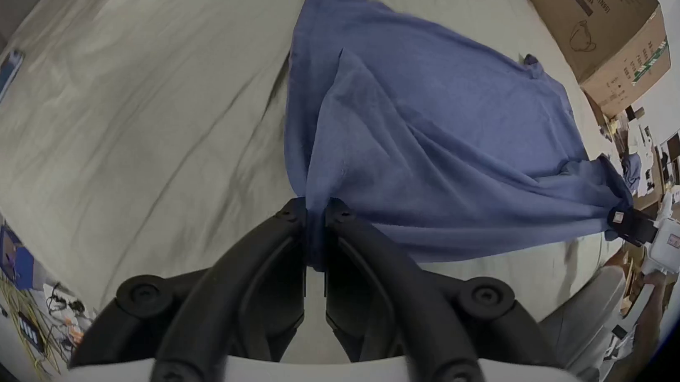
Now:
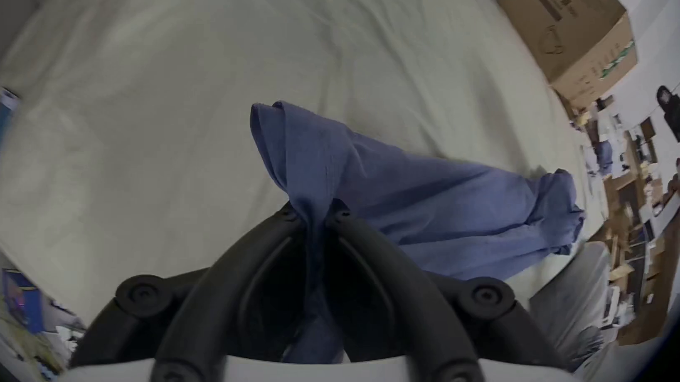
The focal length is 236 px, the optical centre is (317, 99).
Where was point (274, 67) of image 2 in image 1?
[247, 30]
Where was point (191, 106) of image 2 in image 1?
[157, 62]
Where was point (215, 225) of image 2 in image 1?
[149, 180]
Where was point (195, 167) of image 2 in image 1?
[145, 119]
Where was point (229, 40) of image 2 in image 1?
[208, 5]
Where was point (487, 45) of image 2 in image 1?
[510, 34]
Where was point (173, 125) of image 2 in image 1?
[136, 79]
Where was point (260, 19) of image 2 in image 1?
out of view
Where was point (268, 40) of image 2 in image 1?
[248, 5]
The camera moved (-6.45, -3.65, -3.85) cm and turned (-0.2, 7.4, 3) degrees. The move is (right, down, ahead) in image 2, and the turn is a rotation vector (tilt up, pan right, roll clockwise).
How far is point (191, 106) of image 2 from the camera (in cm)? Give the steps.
In image 1: (157, 62)
Lens distortion: too large to triangulate
Depth ≈ 22.5 cm
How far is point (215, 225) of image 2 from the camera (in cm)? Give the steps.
In image 1: (149, 180)
Lens distortion: too large to triangulate
Depth ≈ 17.4 cm
